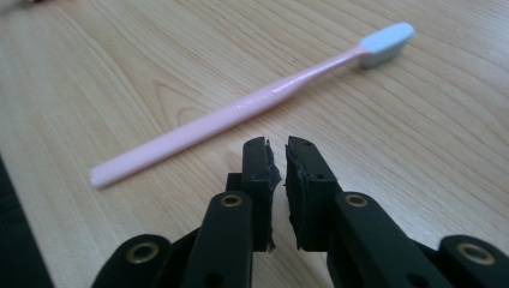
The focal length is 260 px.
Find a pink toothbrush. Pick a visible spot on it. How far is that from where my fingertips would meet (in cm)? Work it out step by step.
Where the fingertips would meet: pixel (274, 159), depth ≈ 11.2 cm
Pink toothbrush: pixel (381, 46), depth ≈ 13.5 cm
Ahead = object depth - fingertip depth = 13.5 - 11.2 = 2.3 cm
Right of the fingertips ≈ 5.7 cm
Down from the fingertips ≈ -5.7 cm
Straight-line distance = √(ahead² + right² + down²) = √(2.3² + 5.7² + (-5.7)²) = 8.4 cm
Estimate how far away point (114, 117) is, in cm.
16.2
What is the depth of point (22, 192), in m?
0.147
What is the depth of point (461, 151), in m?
0.121
